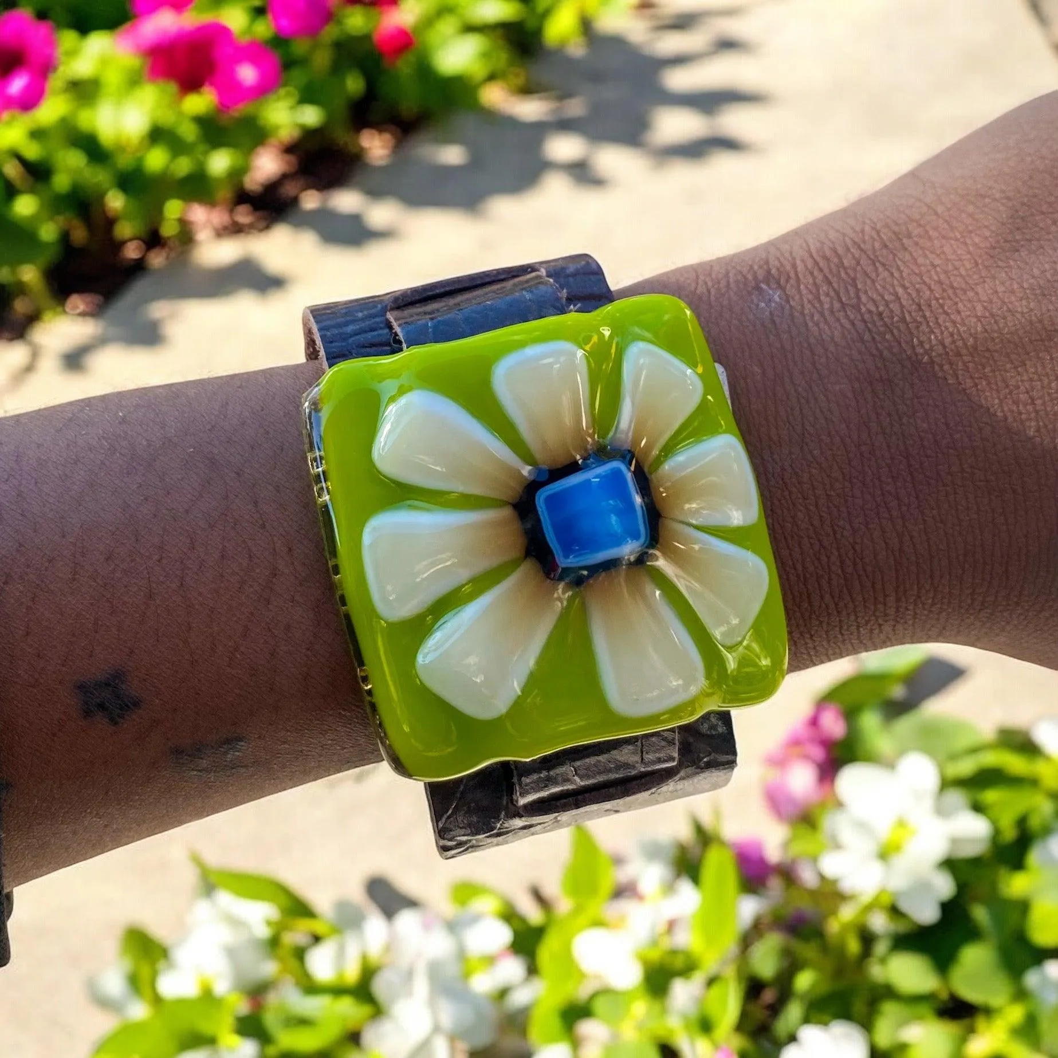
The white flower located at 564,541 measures 2 in across.
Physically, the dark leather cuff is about 3 in in length.
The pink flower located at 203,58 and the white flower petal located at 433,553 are 13 in apart.
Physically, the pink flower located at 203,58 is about 2 in in length.
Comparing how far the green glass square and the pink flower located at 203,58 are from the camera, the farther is the pink flower.
